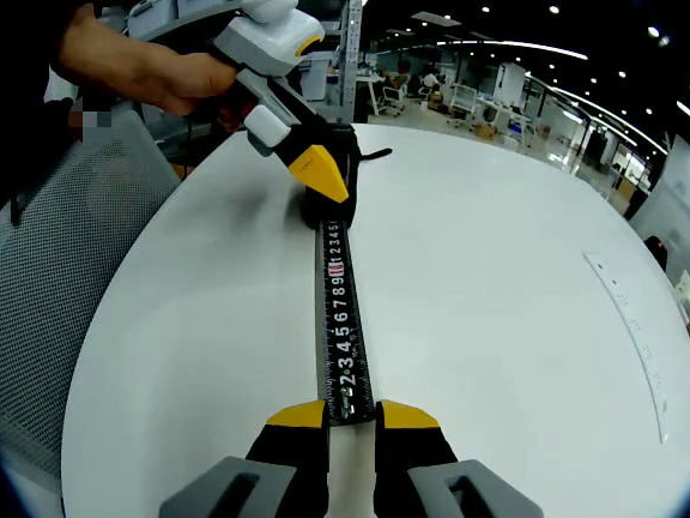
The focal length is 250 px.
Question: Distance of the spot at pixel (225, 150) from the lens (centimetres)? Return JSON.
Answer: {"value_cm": 41.7}

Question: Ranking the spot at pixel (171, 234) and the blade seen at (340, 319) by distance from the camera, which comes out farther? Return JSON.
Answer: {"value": "spot at pixel (171, 234)"}

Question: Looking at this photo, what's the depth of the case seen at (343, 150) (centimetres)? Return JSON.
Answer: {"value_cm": 19.7}

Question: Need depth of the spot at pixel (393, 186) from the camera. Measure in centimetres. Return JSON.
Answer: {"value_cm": 30.4}

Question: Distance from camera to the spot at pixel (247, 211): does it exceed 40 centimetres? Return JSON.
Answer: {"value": false}

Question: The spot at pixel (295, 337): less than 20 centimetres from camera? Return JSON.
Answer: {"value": true}

